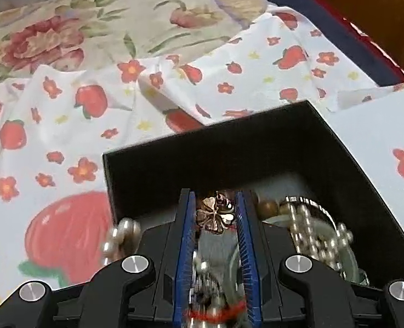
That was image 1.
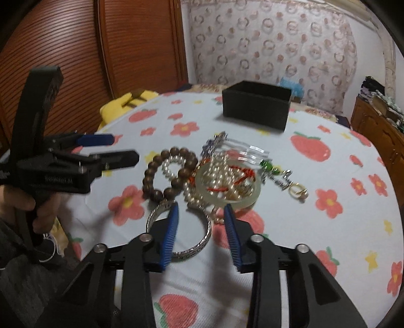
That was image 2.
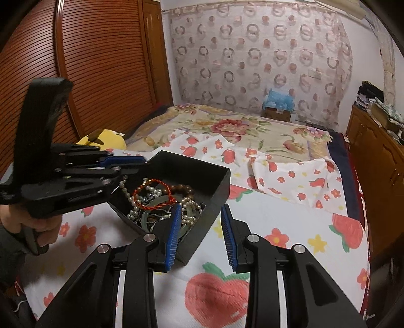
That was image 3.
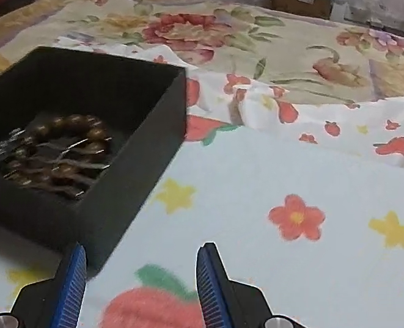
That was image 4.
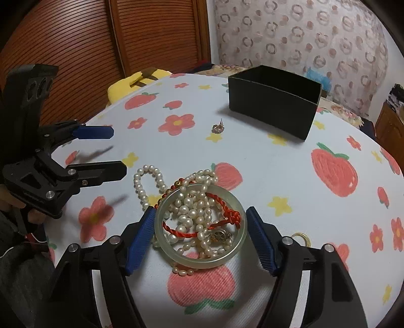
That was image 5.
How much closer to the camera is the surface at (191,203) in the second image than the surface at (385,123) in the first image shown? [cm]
10.7 centimeters.
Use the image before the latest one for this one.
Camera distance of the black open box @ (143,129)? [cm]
19.6 centimeters.
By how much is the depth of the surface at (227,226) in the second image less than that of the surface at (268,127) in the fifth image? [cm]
9.6 centimeters.
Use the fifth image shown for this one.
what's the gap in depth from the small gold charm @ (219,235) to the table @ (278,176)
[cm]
4.0 centimeters.
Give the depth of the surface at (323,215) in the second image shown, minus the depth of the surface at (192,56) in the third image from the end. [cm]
-152.6 centimeters.
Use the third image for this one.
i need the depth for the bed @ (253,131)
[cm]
99.1 centimeters.
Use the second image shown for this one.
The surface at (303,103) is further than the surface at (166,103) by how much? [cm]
120.2 centimeters.
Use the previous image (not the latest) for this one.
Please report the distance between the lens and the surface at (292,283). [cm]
19.3 centimeters.
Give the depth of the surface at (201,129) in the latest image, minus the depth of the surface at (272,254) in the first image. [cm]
11.6 centimeters.
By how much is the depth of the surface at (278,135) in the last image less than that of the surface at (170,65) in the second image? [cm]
90.9 centimeters.
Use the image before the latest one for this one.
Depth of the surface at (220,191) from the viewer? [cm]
24.0 centimeters.
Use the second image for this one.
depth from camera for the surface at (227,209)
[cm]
11.2 centimeters.
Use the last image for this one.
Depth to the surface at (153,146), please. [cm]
19.5 centimeters.
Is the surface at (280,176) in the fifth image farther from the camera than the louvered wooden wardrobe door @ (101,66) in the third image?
No.
